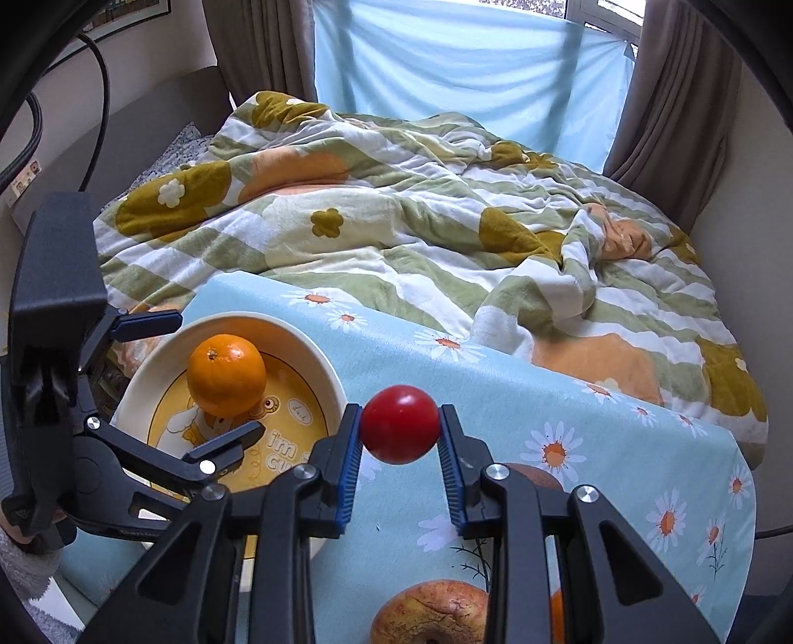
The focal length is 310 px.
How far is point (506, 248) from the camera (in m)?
0.538
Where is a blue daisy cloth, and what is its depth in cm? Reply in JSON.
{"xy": [495, 376], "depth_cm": 22.6}
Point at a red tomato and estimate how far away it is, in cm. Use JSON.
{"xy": [399, 424], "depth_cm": 10.3}
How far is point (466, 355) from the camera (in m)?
0.241
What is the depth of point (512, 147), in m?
0.804
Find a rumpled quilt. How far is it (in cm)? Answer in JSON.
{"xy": [422, 223], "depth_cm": 56.3}
